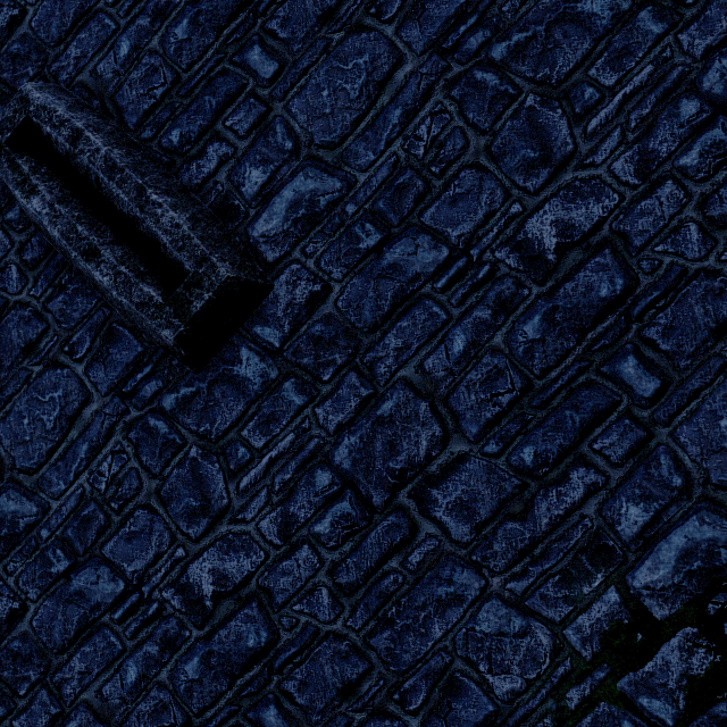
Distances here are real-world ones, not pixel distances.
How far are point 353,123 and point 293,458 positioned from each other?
98.9 inches

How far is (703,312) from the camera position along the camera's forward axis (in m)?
2.36

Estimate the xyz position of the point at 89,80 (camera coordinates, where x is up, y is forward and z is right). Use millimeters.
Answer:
(2319, 2975, -2245)

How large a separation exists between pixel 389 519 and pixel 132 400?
2167 millimetres

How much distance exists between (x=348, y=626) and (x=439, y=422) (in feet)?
5.23

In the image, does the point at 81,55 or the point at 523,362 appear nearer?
the point at 523,362

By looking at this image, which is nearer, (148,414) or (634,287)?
(634,287)

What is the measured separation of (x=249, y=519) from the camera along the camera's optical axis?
2697 millimetres

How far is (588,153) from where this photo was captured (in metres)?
2.48

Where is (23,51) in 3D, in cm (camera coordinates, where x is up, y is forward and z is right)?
(263, 306, -286)

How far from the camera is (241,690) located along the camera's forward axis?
8.75 ft

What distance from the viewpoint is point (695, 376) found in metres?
2.36

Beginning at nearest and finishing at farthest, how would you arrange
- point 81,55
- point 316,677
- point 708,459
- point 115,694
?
point 708,459, point 316,677, point 115,694, point 81,55

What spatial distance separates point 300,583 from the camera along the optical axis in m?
2.64

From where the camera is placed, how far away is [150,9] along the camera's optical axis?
2.92m

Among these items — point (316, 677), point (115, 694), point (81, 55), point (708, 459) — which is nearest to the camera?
point (708, 459)

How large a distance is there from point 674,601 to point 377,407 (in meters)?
2.26

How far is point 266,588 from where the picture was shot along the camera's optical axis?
2666 mm

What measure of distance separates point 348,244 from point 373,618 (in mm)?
2678

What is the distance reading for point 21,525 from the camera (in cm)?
293

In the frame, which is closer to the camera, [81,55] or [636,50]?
[636,50]

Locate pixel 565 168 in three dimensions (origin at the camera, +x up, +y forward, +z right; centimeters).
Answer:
(134, 249, 138)

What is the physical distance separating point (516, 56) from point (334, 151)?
4.67 feet
